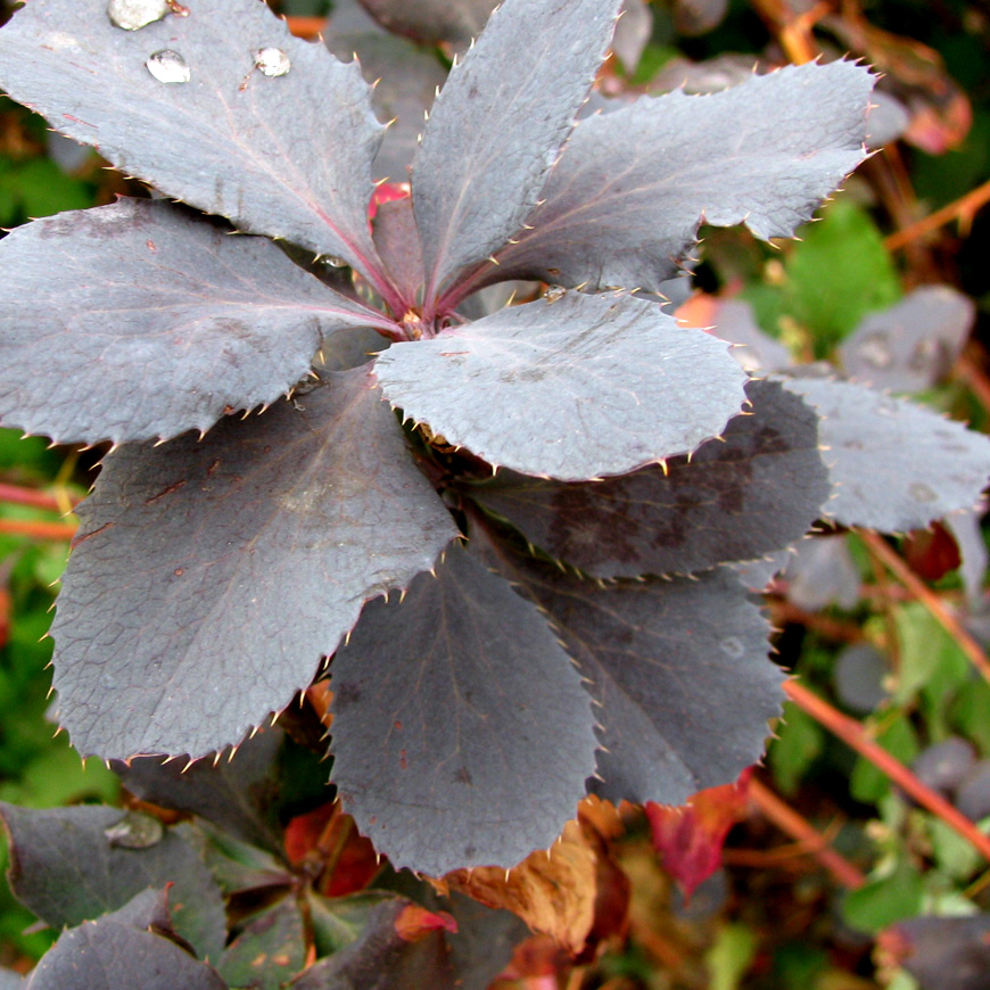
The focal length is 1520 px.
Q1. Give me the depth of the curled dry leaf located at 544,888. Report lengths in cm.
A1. 13.6 cm.

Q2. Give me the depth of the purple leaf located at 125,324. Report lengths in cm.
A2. 10.9 cm.

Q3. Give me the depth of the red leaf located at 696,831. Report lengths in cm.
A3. 15.4 cm.

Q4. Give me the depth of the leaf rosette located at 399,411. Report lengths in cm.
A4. 12.2 cm.

